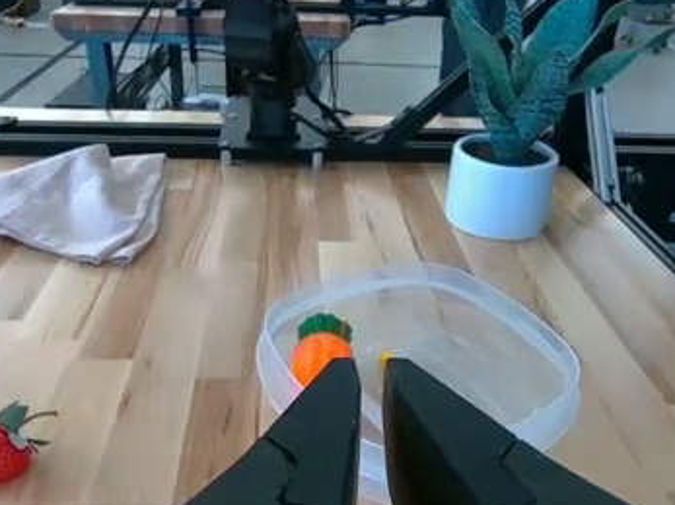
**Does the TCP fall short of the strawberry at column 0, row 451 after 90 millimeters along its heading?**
yes

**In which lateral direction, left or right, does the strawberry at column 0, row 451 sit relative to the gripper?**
left

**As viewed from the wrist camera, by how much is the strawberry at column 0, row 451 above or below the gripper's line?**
139 millimeters down

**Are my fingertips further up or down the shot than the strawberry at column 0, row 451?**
up

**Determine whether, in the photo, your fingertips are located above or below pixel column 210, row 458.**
above

